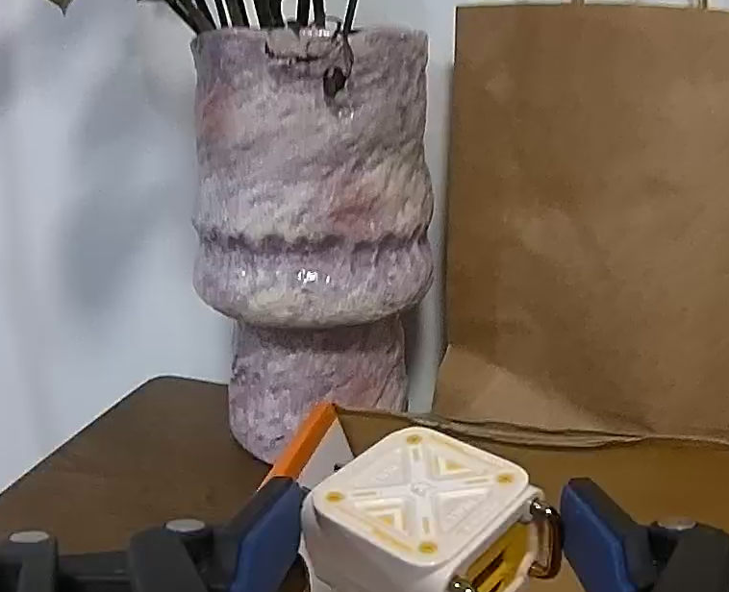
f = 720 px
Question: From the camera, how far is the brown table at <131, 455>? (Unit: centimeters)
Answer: Around 41.5 centimeters.

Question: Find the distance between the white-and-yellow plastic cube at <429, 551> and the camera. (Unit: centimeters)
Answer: Around 12.4 centimeters.

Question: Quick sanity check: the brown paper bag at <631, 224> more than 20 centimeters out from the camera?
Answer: Yep.

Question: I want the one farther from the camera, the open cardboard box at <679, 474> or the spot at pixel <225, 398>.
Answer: The spot at pixel <225, 398>.

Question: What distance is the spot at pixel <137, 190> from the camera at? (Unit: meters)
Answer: Around 0.519 meters.

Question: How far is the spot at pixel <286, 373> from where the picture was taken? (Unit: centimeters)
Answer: Around 38.3 centimeters.

